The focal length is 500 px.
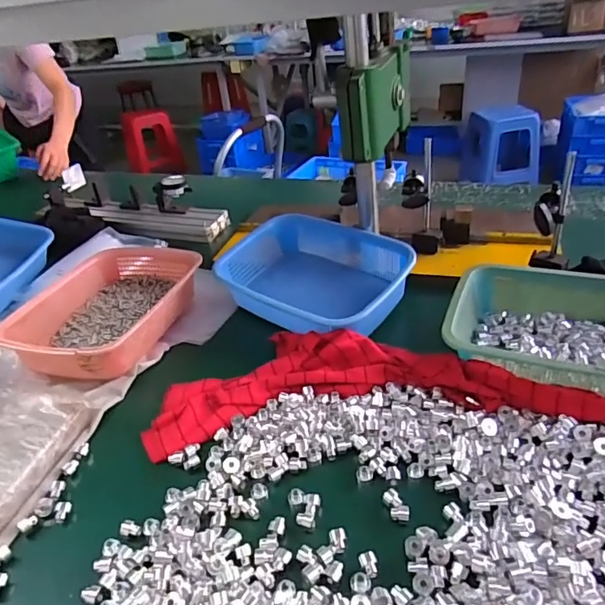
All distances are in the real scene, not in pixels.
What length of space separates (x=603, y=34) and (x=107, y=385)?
2.567m

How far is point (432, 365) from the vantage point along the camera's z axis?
2.025 ft

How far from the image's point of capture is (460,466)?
51.6 centimetres

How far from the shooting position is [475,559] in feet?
1.383

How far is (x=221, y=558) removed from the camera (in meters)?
0.454

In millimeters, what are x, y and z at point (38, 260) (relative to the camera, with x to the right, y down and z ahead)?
(-500, -80, 954)

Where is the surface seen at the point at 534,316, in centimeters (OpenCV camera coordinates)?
(31.5, 1.9, 68.4)

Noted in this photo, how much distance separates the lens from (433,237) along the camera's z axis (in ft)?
2.751

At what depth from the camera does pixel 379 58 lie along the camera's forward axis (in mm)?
708

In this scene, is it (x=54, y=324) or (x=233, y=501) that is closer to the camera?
(x=233, y=501)

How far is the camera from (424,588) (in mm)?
421

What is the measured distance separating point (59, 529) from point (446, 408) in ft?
1.438

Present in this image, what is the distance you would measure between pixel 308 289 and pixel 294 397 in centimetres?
31.9

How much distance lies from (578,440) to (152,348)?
56.0 centimetres

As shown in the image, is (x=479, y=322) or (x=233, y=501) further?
(x=479, y=322)

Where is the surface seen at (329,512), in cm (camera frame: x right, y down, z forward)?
(2.7, 21.0, 50.5)

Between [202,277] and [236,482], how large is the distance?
0.443 meters

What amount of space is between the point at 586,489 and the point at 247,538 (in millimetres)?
326

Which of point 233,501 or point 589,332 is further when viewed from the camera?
point 589,332

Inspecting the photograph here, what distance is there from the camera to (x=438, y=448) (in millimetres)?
535

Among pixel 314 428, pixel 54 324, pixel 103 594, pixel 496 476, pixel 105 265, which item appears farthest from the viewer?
pixel 105 265

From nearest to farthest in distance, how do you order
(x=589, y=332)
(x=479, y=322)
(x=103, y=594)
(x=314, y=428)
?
(x=103, y=594), (x=314, y=428), (x=589, y=332), (x=479, y=322)

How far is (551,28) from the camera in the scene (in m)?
2.401
